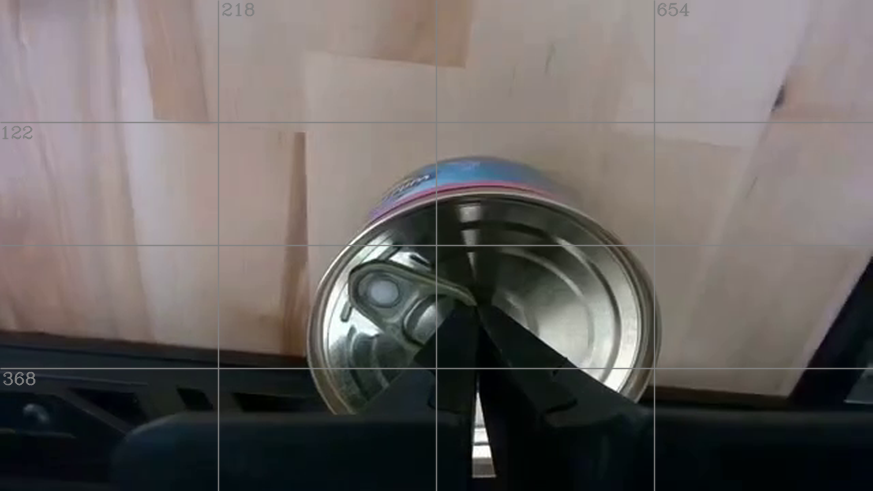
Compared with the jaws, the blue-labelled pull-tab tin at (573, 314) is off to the right.
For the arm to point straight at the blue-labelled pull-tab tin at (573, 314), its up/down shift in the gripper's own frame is 0.5 cm up.
